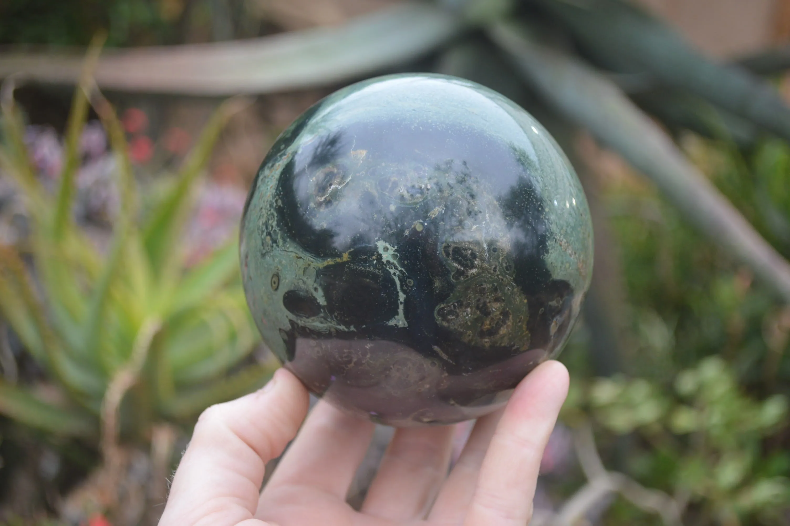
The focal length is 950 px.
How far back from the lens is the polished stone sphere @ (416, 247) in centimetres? About 28.8 cm.
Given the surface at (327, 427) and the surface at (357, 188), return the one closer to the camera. The surface at (357, 188).
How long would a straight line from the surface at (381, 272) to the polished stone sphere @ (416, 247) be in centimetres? About 1.3 cm.
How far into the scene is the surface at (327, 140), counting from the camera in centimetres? About 30.2 cm.
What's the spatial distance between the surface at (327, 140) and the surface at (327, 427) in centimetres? About 12.1 cm.
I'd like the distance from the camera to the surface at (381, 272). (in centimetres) About 29.0 cm.
